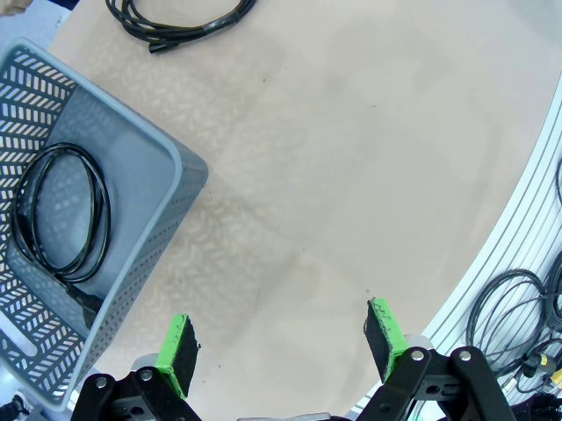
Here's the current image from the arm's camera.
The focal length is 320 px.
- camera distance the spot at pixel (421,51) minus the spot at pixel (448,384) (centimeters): 21.8
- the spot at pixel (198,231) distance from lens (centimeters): 32.5
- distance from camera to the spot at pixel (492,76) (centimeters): 30.1
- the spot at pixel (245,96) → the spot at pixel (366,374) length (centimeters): 35.3
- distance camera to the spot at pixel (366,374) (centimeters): 35.1
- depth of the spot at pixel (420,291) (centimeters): 33.6
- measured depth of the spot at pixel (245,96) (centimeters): 30.7
